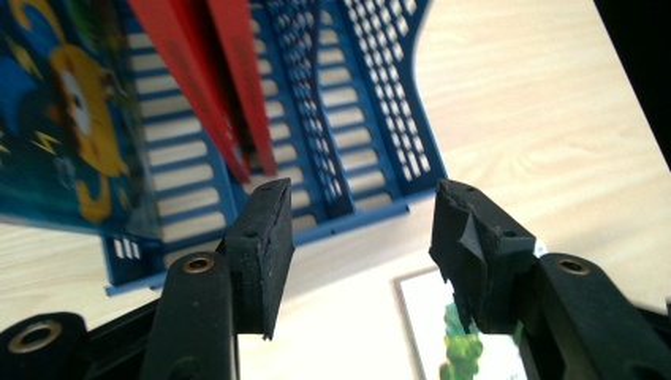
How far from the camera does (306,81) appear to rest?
0.940 ft

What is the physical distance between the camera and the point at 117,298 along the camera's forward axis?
0.286 m

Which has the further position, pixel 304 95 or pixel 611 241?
pixel 611 241

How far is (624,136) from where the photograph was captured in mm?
448

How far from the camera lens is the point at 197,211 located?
0.313m

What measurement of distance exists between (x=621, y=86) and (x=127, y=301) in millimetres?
640

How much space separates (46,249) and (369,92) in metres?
0.326

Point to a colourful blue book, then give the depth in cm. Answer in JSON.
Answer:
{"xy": [64, 119], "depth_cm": 17.3}

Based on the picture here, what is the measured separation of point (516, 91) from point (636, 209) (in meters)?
0.212

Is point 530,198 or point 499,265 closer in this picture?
point 499,265

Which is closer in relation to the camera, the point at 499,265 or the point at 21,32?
the point at 499,265

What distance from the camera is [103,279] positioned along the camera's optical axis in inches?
11.30

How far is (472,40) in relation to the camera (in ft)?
1.399

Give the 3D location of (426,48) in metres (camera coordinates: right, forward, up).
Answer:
(0.109, 0.408, 0.169)

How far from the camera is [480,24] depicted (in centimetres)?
43.4

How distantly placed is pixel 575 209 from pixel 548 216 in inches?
1.60

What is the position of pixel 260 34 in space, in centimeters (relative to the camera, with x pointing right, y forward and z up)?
(-7.9, 36.2, 16.5)

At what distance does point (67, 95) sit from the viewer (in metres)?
0.180
